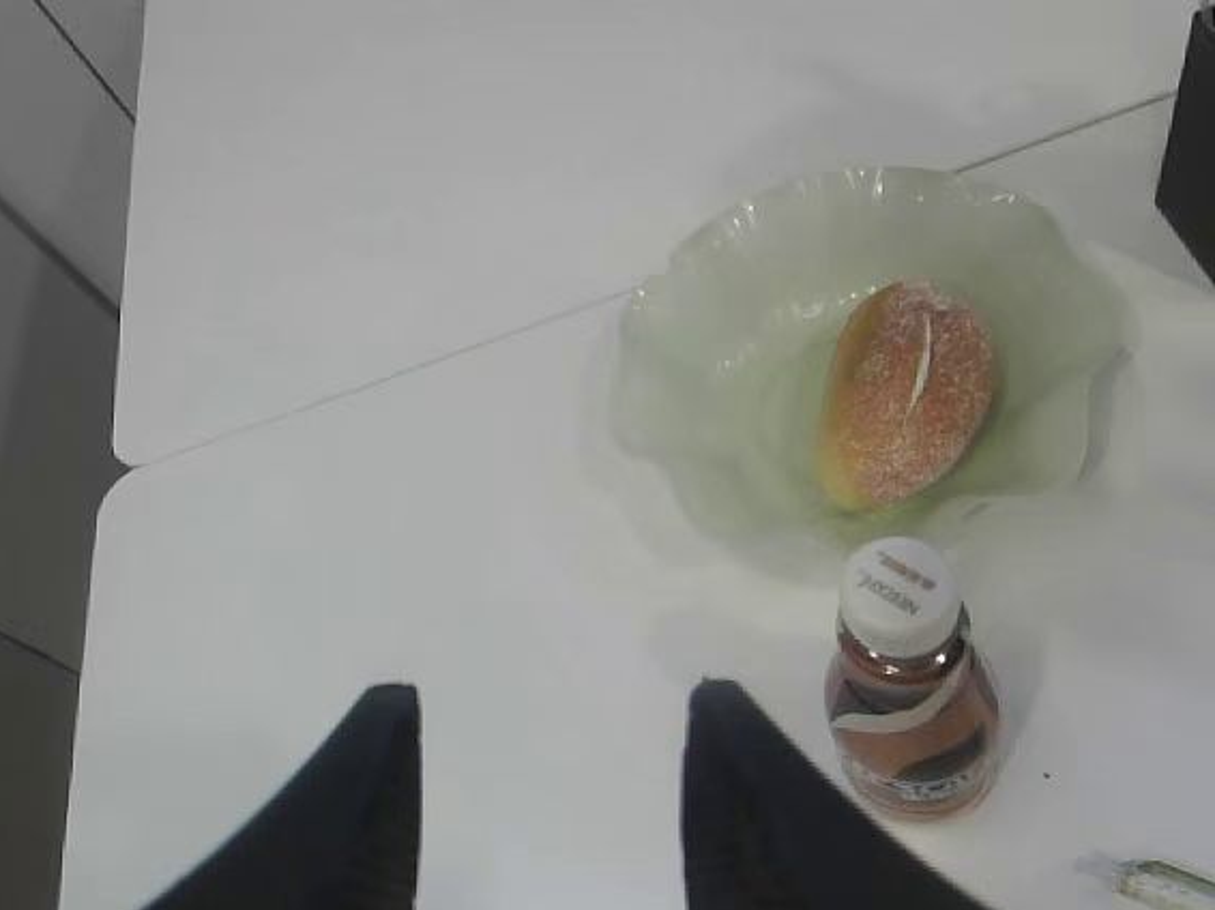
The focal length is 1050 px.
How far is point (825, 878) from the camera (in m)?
0.079
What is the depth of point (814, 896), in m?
0.077
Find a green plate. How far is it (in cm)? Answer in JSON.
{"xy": [730, 333], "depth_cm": 54.8}
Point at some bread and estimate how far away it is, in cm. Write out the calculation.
Location: (911, 376)
Opposite edges: (889, 503), (930, 284)
Size in the image = sqrt((930 - 889)^2 + (503 - 284)^2) = 223 px
Actual size: about 10.2 cm
Distance from the camera = focal length * actual size / size in the image = 1050 * 10.2 / 223 = 48.0 cm
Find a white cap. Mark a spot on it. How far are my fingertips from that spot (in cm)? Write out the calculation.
Where the fingertips would meet: at (549, 758), depth: about 12.0 cm
White cap: at (898, 599), depth: about 29.4 cm
Forward = object depth - fingertip depth = 29.4 - 12.0 = 17.4 cm
Right of the fingertips: about 10.0 cm
Down from the fingertips: about 0.1 cm
Total distance = sqrt(forward^2 + right^2 + down^2) = sqrt(17.4^2 + 10.0^2 + 0.1^2) = 20.1 cm
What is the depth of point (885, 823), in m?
0.419
